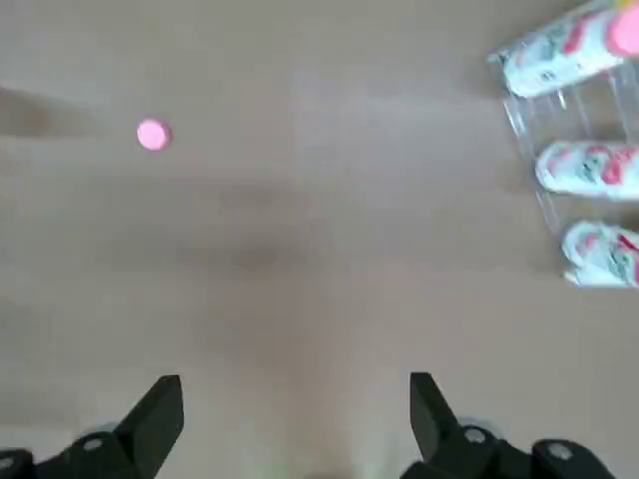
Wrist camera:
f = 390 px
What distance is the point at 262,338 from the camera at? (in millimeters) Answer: Depth: 629 millimeters.
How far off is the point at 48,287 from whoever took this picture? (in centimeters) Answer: 61.3 centimeters.
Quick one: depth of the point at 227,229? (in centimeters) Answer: About 58.7 centimeters.
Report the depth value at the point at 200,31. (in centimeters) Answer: It's about 52.3 centimeters away.
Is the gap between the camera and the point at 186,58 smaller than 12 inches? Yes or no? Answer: No.
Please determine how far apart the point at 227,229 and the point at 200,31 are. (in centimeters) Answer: Just about 27.6 centimeters.
